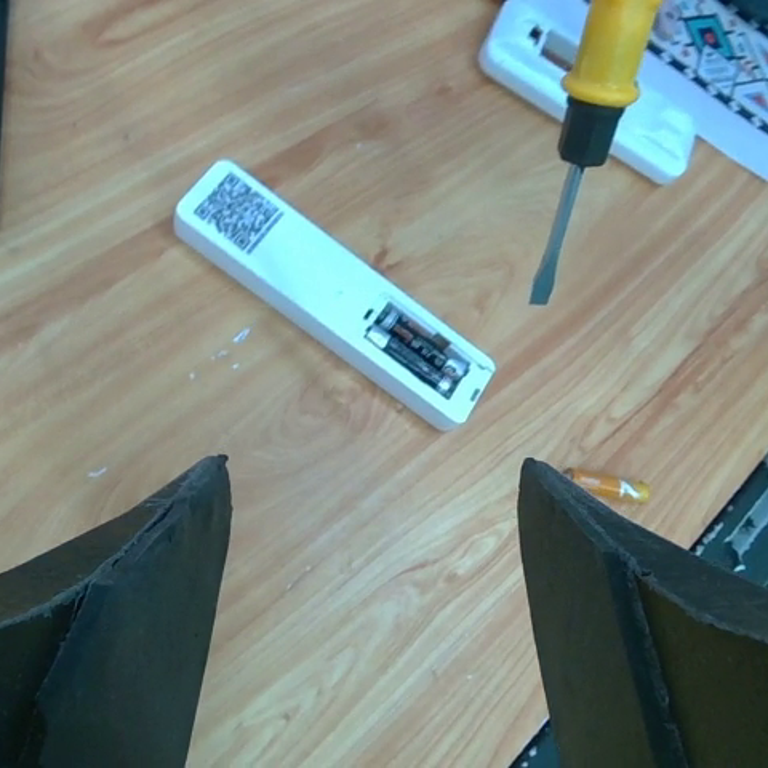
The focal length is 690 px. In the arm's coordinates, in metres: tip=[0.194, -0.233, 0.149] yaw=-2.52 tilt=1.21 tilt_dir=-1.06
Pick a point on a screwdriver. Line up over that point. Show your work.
Screwdriver: pixel (600, 88)
Spot straight below the gripper: (268, 533)
Error right in the image ≈ 0.045 m
Error up in the image ≈ 0.088 m
Image right, in the arm's axes = (cos(yaw), sin(yaw)) = (cos(-2.52), sin(-2.52)) = (-0.813, -0.582)
Image up, in the arm's axes = (-sin(yaw), cos(yaw)) = (0.582, -0.813)
Move = error right × image right + error up × image up = 0.045 × (-0.813, -0.582) + 0.088 × (0.582, -0.813) = (0.015, -0.098) m
New position = tip + move = (0.194, -0.233) + (0.015, -0.098) = (0.209, -0.331) m
Distance to move = √(0.015² + (-0.098)²) = 0.099 m
Lined up already (within 0.02 m)? 0.099 ≥ 0.02, so no
